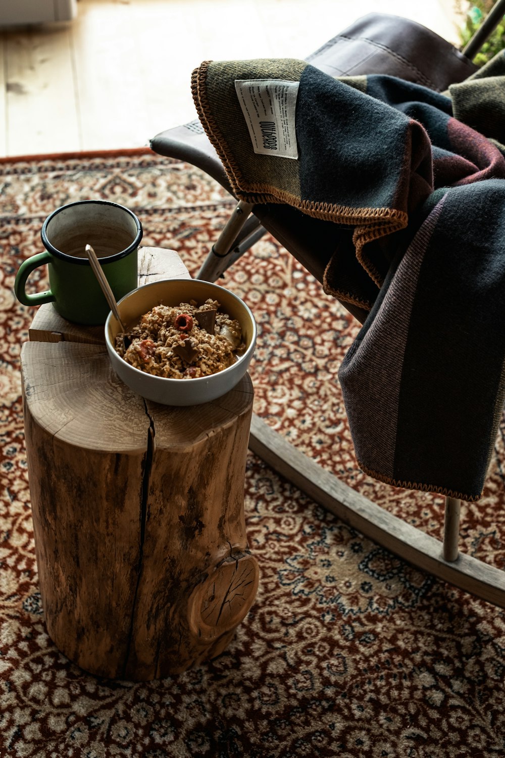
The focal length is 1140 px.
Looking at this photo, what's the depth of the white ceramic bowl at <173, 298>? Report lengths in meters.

around 1.121 m

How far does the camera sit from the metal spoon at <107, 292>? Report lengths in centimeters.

around 104.8 cm

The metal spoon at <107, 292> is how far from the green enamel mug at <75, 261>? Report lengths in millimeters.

around 44 mm

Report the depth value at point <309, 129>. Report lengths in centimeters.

around 109.0 cm

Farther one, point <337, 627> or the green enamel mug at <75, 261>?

point <337, 627>

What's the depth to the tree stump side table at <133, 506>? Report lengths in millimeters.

around 1086 mm

